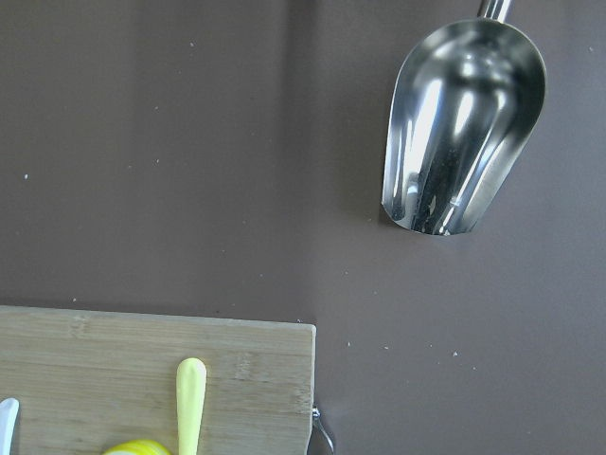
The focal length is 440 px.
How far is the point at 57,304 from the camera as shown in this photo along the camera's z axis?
0.361m

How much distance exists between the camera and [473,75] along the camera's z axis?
29.8 centimetres

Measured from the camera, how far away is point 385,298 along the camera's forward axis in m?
0.336

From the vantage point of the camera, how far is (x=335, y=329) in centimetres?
34.0

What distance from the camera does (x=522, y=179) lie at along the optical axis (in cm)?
32.4

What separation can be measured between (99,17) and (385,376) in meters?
0.364

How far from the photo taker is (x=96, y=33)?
13.90 inches

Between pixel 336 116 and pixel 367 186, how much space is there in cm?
5.9

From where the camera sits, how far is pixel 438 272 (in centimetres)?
33.1

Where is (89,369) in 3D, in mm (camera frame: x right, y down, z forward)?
(-168, 112, 343)

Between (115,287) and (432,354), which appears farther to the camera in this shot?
(115,287)

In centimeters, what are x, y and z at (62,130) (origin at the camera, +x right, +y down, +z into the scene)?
(-19.8, -7.8, 35.7)

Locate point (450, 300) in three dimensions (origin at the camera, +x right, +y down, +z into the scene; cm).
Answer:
(11.0, 5.6, 33.1)

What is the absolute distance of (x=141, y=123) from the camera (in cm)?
35.1

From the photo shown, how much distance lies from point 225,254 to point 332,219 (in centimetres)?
8.9

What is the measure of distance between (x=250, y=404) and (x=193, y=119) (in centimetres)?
22.4

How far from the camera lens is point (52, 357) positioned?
346mm

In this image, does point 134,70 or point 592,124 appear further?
point 134,70

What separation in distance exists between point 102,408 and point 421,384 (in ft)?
0.816

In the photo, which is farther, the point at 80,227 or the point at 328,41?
the point at 80,227

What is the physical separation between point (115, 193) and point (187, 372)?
152mm
